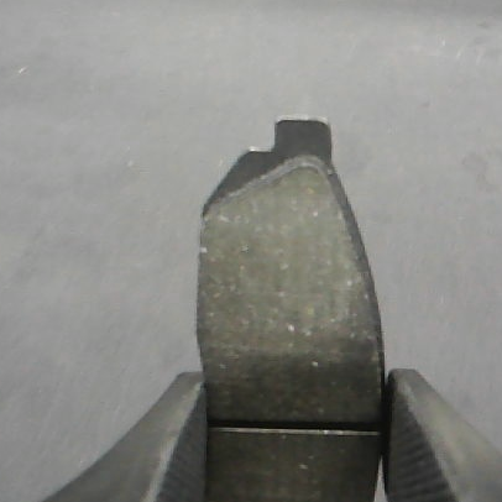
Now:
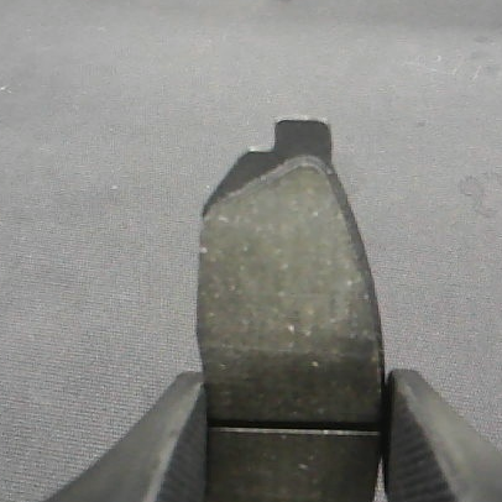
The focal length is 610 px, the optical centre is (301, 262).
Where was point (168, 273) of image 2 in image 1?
[184, 243]
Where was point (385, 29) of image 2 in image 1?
[390, 15]
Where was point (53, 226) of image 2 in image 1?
[73, 200]
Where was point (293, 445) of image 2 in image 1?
moved
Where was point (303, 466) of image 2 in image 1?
moved
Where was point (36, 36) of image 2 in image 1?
[52, 21]
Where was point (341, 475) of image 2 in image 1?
moved
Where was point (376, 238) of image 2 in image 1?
[383, 211]
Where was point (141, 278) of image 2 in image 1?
[158, 248]
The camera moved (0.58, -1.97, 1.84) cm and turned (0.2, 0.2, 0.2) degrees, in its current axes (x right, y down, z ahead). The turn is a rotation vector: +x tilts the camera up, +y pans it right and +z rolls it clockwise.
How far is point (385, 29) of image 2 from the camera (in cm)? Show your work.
Same point in image 1: (390, 15)
Lens distortion: small
Without the rotation = (390, 15) rotated by (-0.2, -0.2, -0.2) degrees = (387, 17)
Disparity in y = 17 − 29 = -12 px
Pixels from centre = 17 − 262 = -245 px
Depth = (focal length × move down − pixels from centre × move ahead) / disparity = (610 × (-1.97) − (-245) × 1.84) / (-12) = (-1201.7 − (-450.8)) / (-12) = -750.9 / (-12) = 62.6 cm
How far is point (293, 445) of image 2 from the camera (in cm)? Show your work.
Same point in image 1: it moved, so can't triangulate
Estimated depth ≈ 12.1 cm
